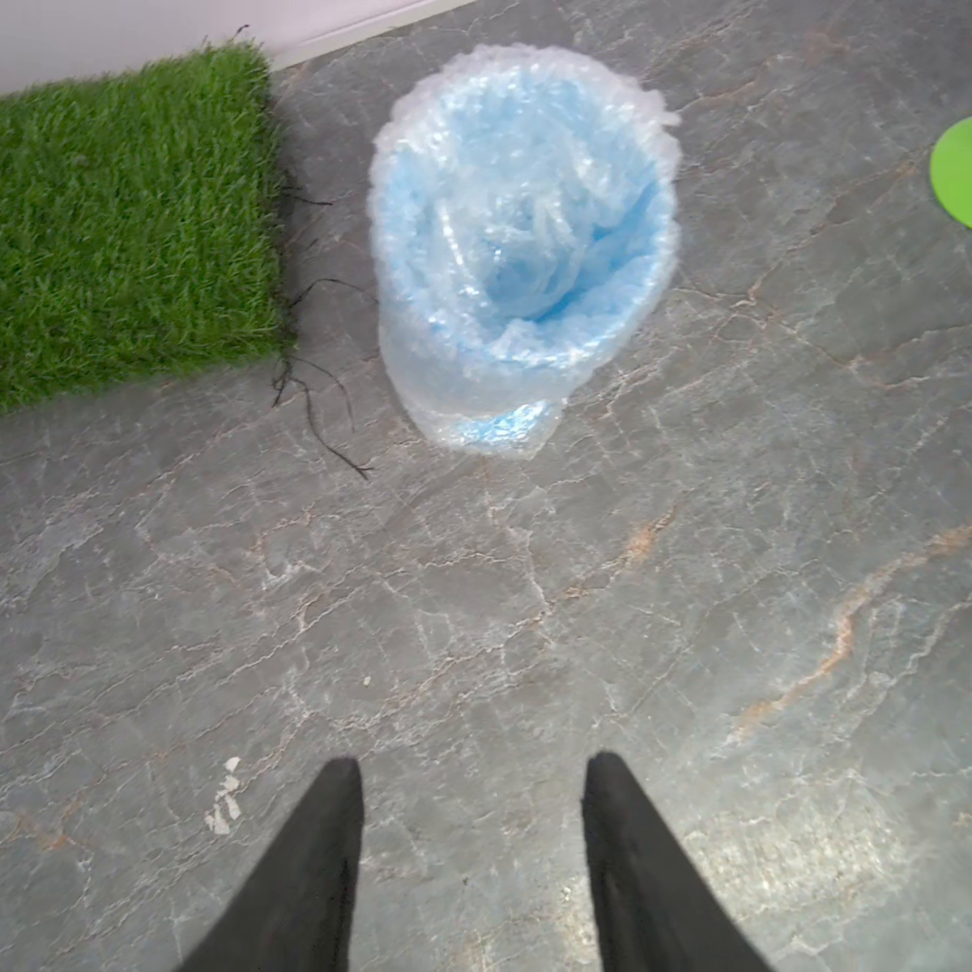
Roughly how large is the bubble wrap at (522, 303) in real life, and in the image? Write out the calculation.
Physical size ≈ 18.8 cm
Endpoints: (521, 456), (525, 46)
Size in the image = sqrt((525 - 521)^2 + (456 - 46)^2) = 410 px
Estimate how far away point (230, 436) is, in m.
0.337
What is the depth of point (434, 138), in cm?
16.5
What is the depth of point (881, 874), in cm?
27.0
